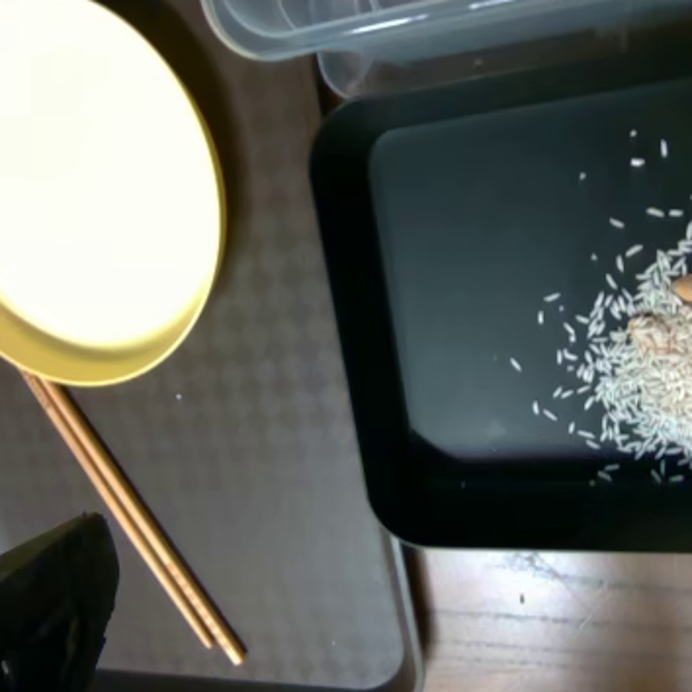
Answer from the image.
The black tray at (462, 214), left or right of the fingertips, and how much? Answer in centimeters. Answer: right: 1.7 centimeters
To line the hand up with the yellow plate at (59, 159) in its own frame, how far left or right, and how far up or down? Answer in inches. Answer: left: 7.2 inches; up: 0.9 inches
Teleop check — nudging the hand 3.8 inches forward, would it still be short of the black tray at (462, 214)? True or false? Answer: true
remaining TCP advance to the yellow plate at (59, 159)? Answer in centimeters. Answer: 25.0 centimeters
